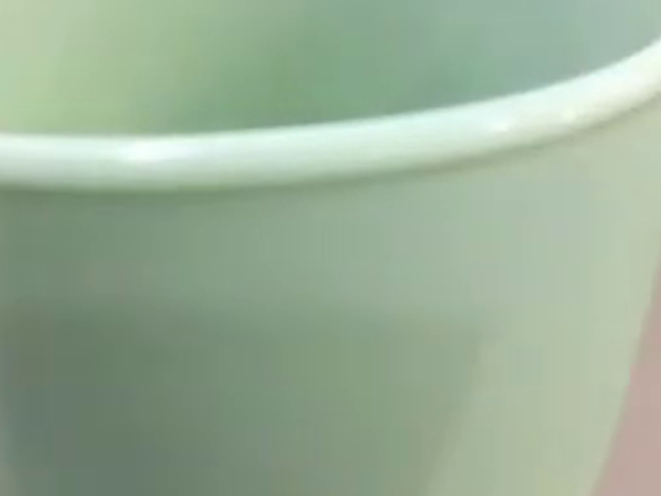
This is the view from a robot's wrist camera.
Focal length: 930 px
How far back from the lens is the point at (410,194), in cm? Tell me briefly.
The z-distance from the camera to the point at (410,194) is 5.2 centimeters.
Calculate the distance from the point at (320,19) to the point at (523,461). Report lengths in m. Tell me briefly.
The distance of the point at (320,19) from the point at (523,461) is about 0.065 meters.
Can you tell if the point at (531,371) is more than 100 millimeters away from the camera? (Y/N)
N
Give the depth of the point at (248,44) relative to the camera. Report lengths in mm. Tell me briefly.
Along the camera's viewing axis, the point at (248,44) is 116 millimeters out.
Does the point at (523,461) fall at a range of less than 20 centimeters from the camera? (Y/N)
Y
